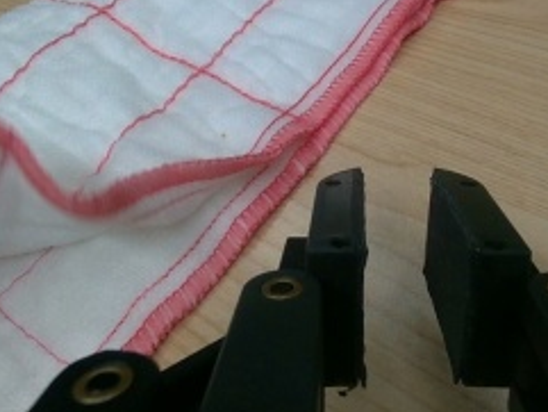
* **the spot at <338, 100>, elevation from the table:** 0.0 cm.
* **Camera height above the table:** 12.2 cm.
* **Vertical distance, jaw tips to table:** 2.5 cm.
